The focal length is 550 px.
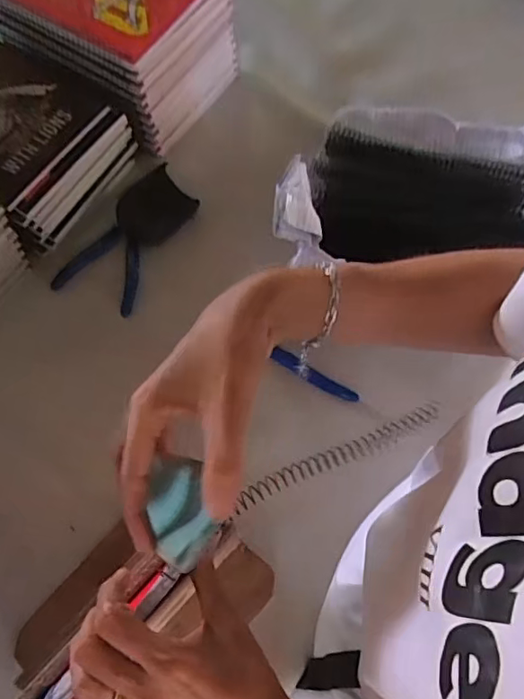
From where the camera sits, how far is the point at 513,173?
0.632 m

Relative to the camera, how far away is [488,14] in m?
0.733

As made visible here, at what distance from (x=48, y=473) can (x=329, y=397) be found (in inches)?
10.63

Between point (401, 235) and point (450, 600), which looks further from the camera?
point (401, 235)

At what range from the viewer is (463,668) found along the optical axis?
214 mm

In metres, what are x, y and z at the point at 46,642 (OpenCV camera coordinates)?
(-0.170, 0.232, 0.396)

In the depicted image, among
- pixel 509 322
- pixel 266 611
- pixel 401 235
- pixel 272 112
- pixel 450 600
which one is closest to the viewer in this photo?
pixel 450 600

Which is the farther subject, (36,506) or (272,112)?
(272,112)

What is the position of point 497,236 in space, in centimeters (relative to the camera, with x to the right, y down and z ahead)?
(24.0, -10.7, 60.7)

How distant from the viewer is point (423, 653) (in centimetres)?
24.7

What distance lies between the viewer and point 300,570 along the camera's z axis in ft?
1.545

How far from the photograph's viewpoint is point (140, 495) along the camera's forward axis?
0.306 m

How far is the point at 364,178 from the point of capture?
0.629m

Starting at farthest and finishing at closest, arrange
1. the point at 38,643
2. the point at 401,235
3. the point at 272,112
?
the point at 272,112 > the point at 401,235 > the point at 38,643

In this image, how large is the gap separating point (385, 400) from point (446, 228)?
0.205m

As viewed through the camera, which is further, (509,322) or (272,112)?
(272,112)

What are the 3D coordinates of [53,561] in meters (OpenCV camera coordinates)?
(-0.183, 0.187, 0.451)

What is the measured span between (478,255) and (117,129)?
37.3cm

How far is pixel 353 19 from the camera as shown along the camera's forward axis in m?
0.726

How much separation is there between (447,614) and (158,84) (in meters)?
0.534

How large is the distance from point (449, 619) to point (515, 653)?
0.124ft

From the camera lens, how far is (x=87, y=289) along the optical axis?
55.7 centimetres

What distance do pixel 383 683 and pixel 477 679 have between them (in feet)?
0.314
